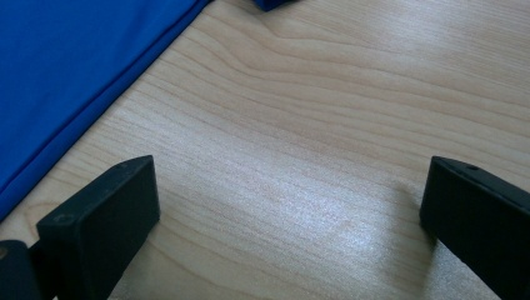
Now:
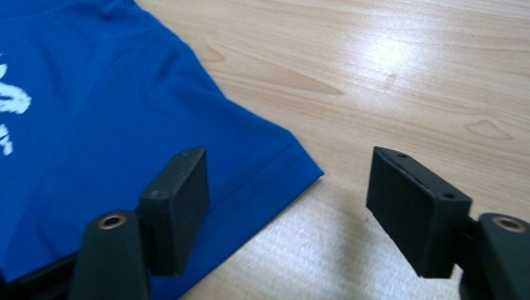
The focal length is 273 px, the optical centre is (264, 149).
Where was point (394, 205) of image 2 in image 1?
on the gripper
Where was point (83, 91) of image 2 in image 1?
out of view
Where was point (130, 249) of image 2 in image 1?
on the gripper
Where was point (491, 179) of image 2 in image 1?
out of view
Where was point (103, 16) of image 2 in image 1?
out of view
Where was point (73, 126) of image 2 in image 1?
out of view
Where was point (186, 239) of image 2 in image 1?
on the gripper
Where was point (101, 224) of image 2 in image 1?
on the gripper
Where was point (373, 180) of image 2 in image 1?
on the gripper
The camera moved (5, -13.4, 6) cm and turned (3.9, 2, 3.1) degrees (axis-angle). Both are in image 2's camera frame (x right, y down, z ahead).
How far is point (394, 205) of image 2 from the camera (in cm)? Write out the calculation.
Match in image 1: it moves with the camera, so can't triangulate
Depth ≈ 7.8 cm
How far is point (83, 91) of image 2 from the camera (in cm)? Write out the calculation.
Match in image 1: out of view, so can't triangulate
Depth ≈ 14.4 cm
